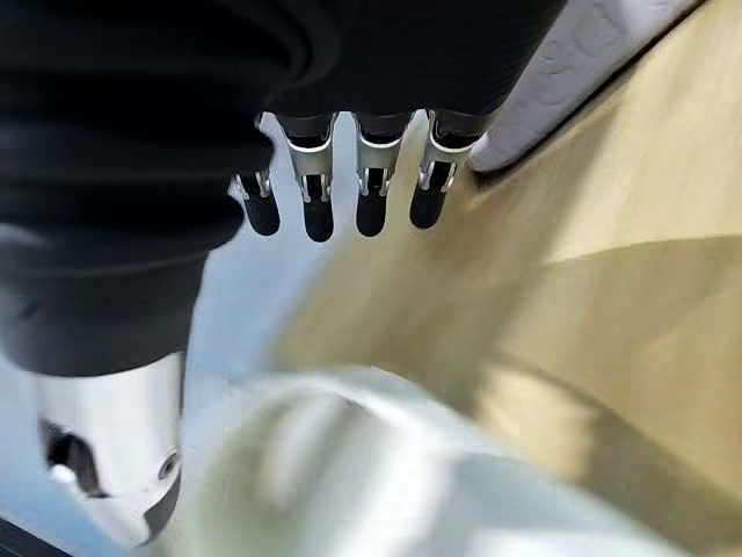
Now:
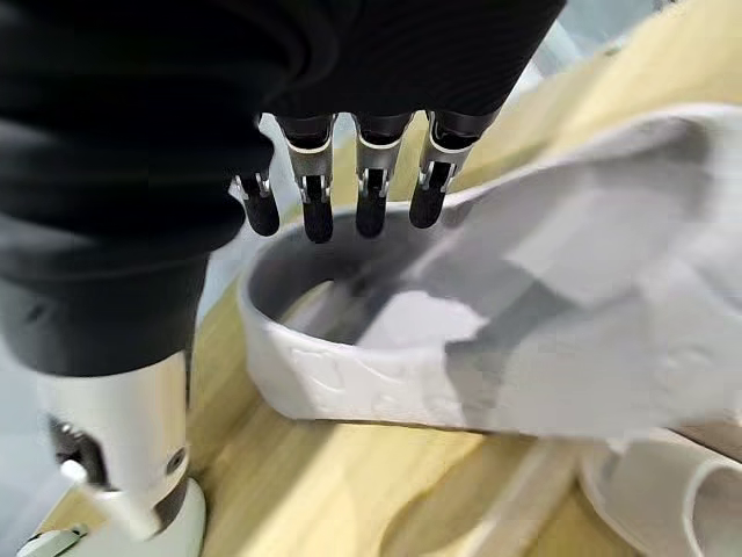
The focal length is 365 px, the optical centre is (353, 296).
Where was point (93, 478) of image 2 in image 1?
on the gripper
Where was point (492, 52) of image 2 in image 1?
on the gripper
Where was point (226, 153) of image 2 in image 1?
on the gripper
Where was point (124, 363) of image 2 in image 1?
on the gripper
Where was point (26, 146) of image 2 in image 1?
on the gripper
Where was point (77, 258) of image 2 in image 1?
on the gripper
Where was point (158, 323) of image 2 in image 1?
on the gripper
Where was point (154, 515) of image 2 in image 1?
on the gripper
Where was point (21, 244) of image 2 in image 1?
on the gripper
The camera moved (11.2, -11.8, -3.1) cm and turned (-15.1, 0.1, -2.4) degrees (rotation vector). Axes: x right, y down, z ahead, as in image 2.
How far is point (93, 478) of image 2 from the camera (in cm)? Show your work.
Same point in image 1: it moves with the camera, so can't triangulate
Depth by eye ≈ 7.0 cm
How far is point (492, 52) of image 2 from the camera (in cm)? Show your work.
Same point in image 1: it moves with the camera, so can't triangulate
Depth by eye ≈ 7.2 cm
